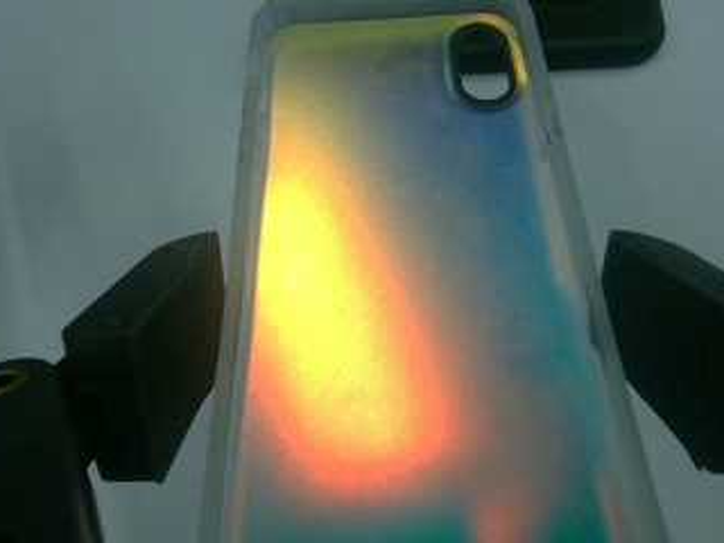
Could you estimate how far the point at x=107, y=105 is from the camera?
23.1 centimetres or so.
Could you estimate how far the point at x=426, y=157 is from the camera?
9.8 centimetres or so.
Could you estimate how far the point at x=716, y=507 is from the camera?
11.4 centimetres or so.
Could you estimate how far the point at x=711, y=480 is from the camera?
11.6 centimetres or so.
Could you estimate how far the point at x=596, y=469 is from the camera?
7.6 centimetres or so.
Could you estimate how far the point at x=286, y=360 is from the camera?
8.4 centimetres or so.
